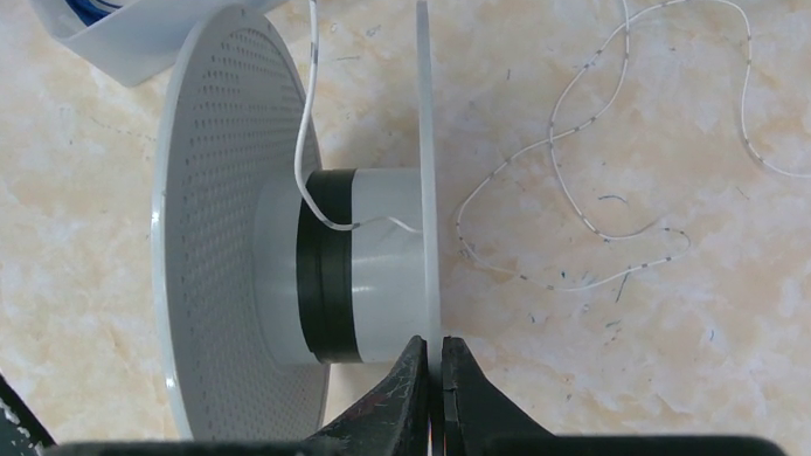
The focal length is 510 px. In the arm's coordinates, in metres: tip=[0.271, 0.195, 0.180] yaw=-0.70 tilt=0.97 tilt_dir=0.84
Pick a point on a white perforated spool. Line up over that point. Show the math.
White perforated spool: at (241, 398)
Where the gripper would land: (430, 334)
Gap right in the picture ≈ -0.061 m
Gap up in the picture ≈ -0.017 m
Picture right, in the arm's axes = (cos(yaw), sin(yaw)) = (cos(-0.70), sin(-0.70)) = (0.765, -0.644)
Picture up, in the arm's axes = (-sin(yaw), cos(yaw)) = (0.644, 0.765)
Move = gap right · picture right + gap up · picture up = -0.061 · (0.765, -0.644) + (-0.017) · (0.644, 0.765) = (-0.058, 0.026) m
New position = tip + move = (0.271, 0.195) + (-0.058, 0.026) = (0.213, 0.221) m
Distance to move = √((-0.058)² + 0.026²) = 0.064 m
Lined up already (within 0.02 m)? 0.064 ≥ 0.02, so no
